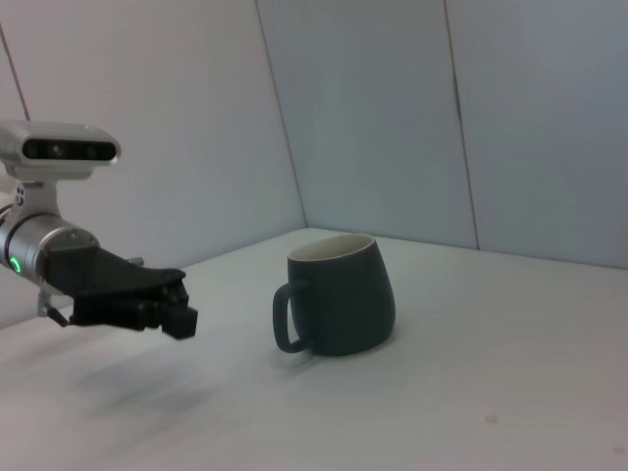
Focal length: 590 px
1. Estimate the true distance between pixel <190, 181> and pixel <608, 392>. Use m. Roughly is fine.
Straight line: 0.69 m.
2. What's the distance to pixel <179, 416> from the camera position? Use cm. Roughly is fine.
45 cm or so.
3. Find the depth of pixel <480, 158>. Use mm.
Its depth is about 660 mm.
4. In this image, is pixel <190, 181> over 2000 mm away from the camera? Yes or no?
No
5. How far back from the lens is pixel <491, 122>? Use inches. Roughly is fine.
About 25 in.
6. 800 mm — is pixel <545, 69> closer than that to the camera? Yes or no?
Yes
